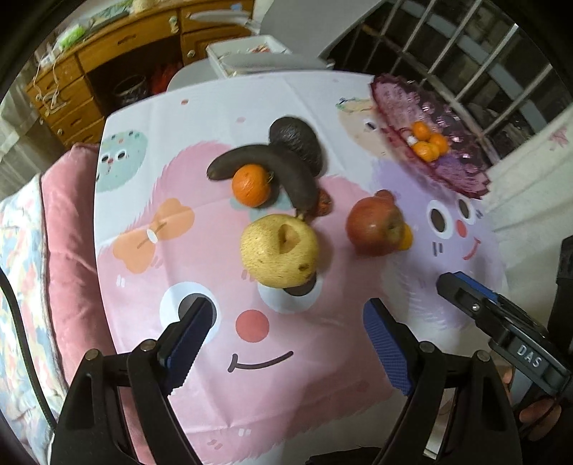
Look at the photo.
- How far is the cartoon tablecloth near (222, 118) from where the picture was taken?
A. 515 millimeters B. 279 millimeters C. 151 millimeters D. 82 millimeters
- B
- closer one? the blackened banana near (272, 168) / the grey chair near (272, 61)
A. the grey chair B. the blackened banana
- B
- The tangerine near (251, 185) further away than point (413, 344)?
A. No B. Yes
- B
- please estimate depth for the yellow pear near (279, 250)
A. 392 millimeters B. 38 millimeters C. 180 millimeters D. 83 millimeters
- C
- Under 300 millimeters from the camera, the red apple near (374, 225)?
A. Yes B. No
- A
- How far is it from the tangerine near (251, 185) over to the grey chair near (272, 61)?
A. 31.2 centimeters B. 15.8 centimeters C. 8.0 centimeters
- A
